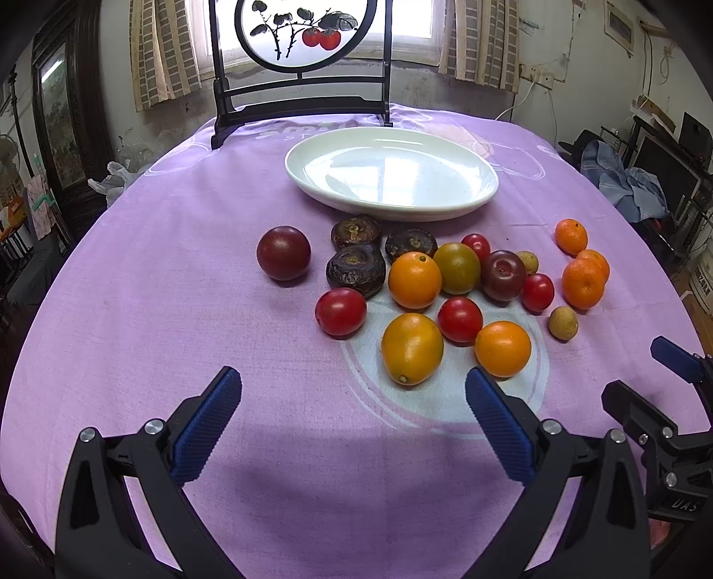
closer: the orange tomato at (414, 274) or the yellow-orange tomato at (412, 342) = yellow-orange tomato
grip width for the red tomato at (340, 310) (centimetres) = 3
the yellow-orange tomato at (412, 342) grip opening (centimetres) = 3
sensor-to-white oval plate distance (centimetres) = 32
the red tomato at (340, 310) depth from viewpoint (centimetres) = 16
